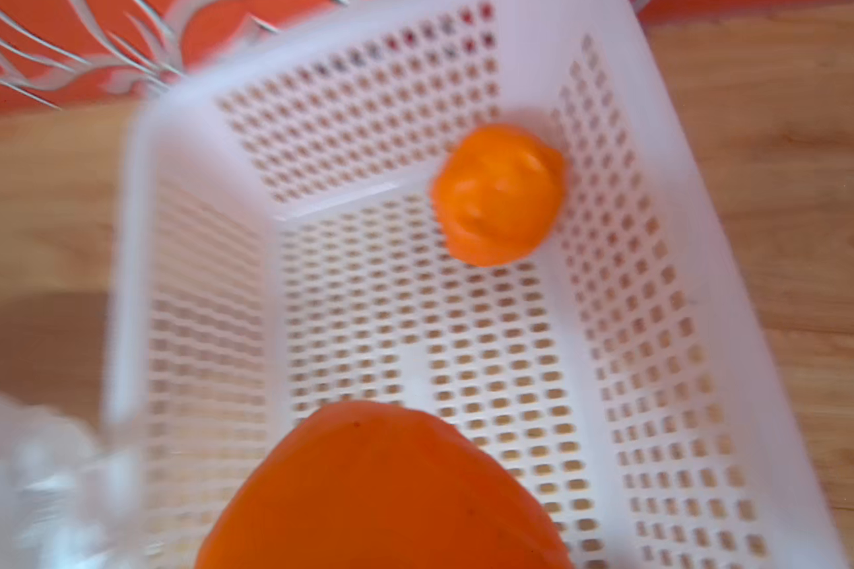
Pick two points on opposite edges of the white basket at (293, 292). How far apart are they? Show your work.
Physical span: about 27.8 cm
Opposite edges: (111, 346), (768, 355)
Span in pixels = sqrt((768 - 111)^2 + (355 - 346)^2) = 657 px
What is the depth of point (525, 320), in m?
0.274
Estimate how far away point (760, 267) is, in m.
0.252
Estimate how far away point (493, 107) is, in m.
0.285
